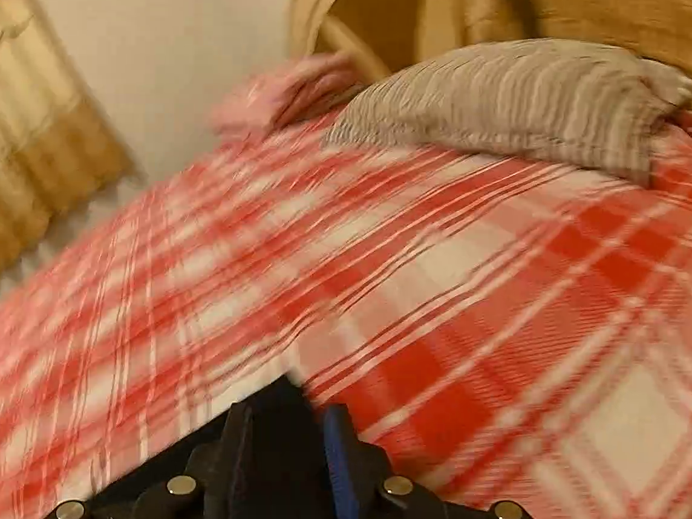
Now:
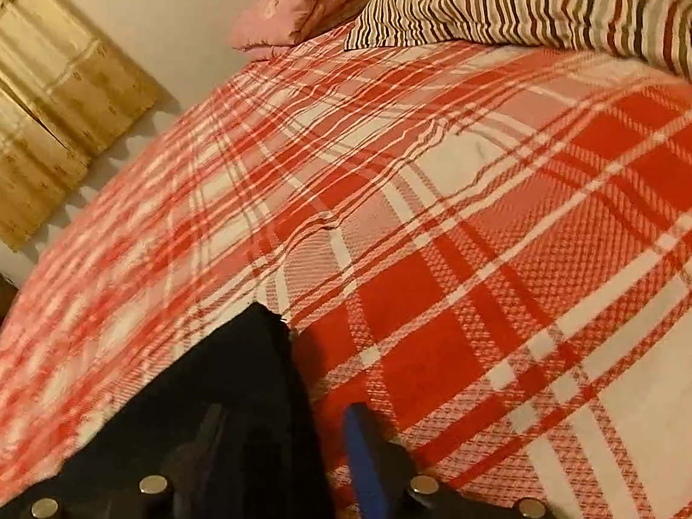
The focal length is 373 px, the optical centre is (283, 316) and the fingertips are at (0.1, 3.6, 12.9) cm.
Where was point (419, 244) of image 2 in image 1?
[425, 331]
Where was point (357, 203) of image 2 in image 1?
[358, 295]
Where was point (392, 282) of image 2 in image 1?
[406, 361]
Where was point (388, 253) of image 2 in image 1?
[397, 338]
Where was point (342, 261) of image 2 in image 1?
[353, 344]
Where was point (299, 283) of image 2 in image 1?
[313, 361]
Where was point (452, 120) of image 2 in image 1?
[442, 225]
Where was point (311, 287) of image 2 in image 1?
[327, 365]
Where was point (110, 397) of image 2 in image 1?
[99, 459]
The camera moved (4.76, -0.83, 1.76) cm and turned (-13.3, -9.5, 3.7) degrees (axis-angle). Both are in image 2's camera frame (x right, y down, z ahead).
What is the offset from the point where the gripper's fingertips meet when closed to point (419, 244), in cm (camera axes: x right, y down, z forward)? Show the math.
Match in image 1: (425, 331)
Lens distortion: small
Without the rotation = (425, 331) rotated by (13.3, 9.5, -3.7) degrees = (503, 228)
Shift in x = 503 - 419 = 84 px
Pixels from centre = 503 - 283 = 220 px
Depth = (focal length · move right - pixels from centre · move ahead) / shift = (373 · 4.76 - 220 · 1.76) / 84 = (1775.48 - 387.2) / 84 = 1388.28 / 84 = 16.5 cm
Right of the camera ≈ 6.4 cm
Down from the camera ≈ -3.4 cm
Offset = (right, down, depth) - fingertips = (6.4, -3.4, 16.5) - (0.1, 3.6, 12.9) = (6.3, -7.0, 3.6) cm
Would closing now pinch that exact spot? no
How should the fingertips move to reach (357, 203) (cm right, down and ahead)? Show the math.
Match in image 1: (358, 295)
Lens distortion: small
Without the rotation = (358, 295) rotated by (13.3, 9.5, -3.7) degrees = (426, 194)
Shift in x = 426 - 357 = 69 px
Pixels from centre = 426 - 283 = 143 px
Depth = (focal length · move right - pixels from centre · move ahead) / shift = (373 · 4.76 - 143 · 1.76) / 69 = (1775.48 - 251.68) / 69 = 1523.8 / 69 = 22.1 cm
Right of the camera ≈ 4.6 cm
Down from the camera ≈ -7.0 cm
Offset = (right, down, depth) - fingertips = (4.6, -7.0, 22.1) - (0.1, 3.6, 12.9) = (4.5, -10.6, 9.2) cm
Would closing now pinch that exact spot? no
